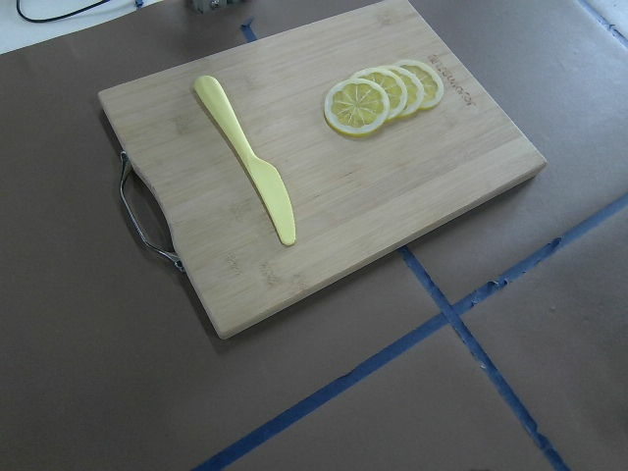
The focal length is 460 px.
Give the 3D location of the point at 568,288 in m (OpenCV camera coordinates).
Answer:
(0.215, 0.043, 0.386)

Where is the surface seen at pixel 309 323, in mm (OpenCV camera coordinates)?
(-4, 64, 345)

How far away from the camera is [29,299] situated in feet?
1.069

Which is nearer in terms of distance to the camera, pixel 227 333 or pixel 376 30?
pixel 227 333

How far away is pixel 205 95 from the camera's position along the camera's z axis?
0.392 metres

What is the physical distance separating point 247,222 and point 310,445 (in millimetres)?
167

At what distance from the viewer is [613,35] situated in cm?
53.5

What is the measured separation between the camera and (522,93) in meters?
0.475

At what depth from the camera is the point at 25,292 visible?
1.074 feet

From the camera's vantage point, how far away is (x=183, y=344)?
1.072ft

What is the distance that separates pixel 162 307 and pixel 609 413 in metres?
0.348

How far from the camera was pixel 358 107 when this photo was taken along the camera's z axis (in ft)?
1.335

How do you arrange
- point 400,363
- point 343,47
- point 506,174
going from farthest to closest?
point 343,47 → point 506,174 → point 400,363

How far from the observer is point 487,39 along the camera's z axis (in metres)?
0.503

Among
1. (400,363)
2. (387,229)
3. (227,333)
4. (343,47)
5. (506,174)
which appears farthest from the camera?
(343,47)

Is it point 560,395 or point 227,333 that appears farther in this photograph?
point 560,395

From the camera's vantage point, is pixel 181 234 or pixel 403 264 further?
pixel 403 264

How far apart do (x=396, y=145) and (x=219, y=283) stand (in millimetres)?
196

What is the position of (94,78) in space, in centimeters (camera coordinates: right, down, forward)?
(-19.9, -14.5, 41.3)

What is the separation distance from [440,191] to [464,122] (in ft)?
0.276

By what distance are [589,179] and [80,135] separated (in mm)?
467

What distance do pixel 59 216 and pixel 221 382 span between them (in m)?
0.181

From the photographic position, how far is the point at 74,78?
0.410 metres
